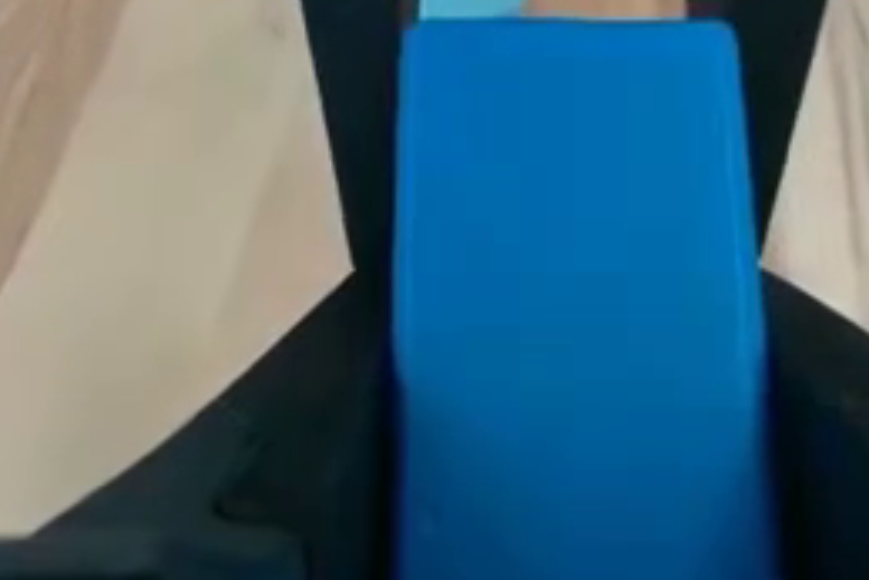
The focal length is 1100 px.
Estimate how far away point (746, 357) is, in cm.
8.4
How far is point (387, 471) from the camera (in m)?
0.084
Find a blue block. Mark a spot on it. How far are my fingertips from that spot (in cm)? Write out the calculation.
Where the fingertips would meet: pixel (533, 316), depth: about 10.9 cm
Blue block: pixel (588, 538), depth: about 8.2 cm
Forward = object depth - fingertip depth = 8.2 - 10.9 = -2.7 cm
Right of the fingertips: about 0.2 cm
Down from the fingertips: about 1.2 cm
Straight-line distance = sqrt(forward^2 + right^2 + down^2) = sqrt((-2.7)^2 + 0.2^2 + 1.2^2) = 3.0 cm
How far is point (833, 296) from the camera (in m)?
0.241
